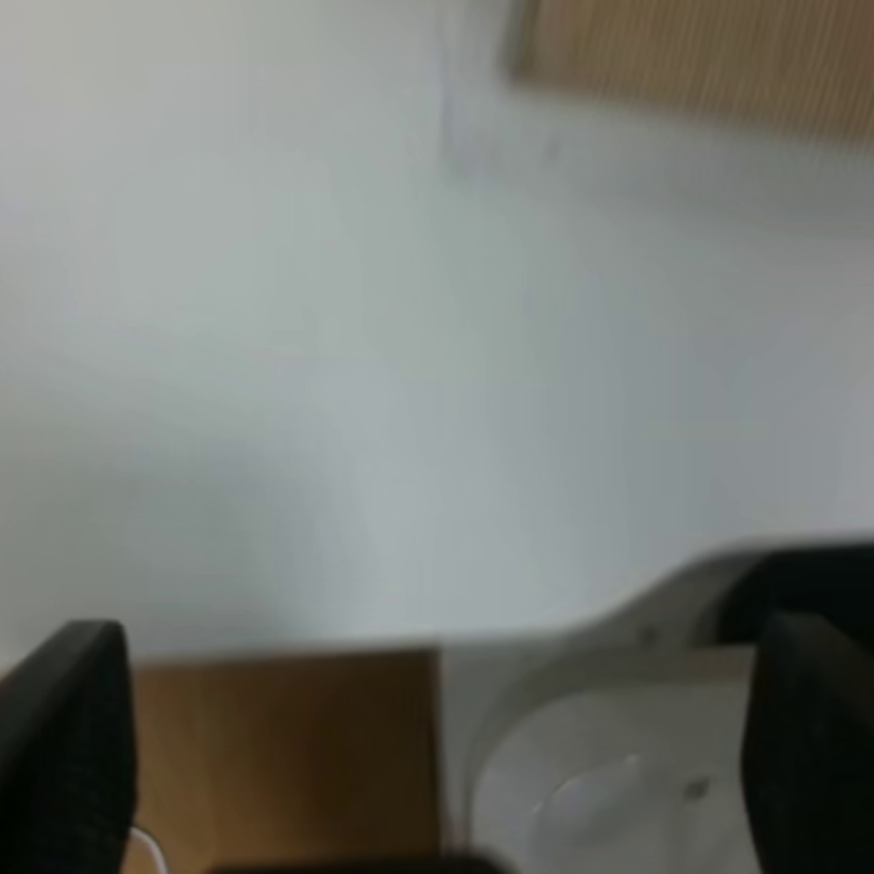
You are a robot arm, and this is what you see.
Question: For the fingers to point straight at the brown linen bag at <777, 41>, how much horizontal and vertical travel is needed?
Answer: 94 mm to the right, then 44 mm up

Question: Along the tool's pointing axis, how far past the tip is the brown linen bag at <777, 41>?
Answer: 221 mm

